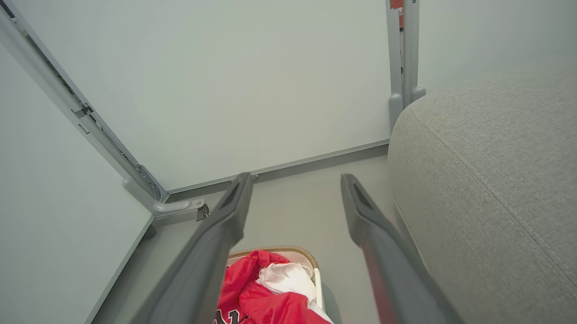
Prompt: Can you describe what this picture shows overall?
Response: Two dark gripper fingers reach out over a grey floor, with a container of fabric below them. Plain pale panels in grey metal frames stand behind and to the left, and a rounded, fabric-covered piece of furniture is on the right.

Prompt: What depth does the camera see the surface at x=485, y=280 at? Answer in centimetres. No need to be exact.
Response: Approx. 23 cm

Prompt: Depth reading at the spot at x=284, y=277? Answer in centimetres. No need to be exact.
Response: Approx. 44 cm

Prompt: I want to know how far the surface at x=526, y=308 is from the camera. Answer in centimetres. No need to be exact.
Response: Approx. 18 cm

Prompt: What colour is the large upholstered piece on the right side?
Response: Light grey

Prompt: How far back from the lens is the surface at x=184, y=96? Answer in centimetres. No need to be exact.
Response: Approx. 70 cm

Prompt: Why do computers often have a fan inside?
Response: A fan moves air through the computer to keep its parts from overheating.

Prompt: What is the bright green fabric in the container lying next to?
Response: The bright fabric is red, not green; it lies next to white fabric.

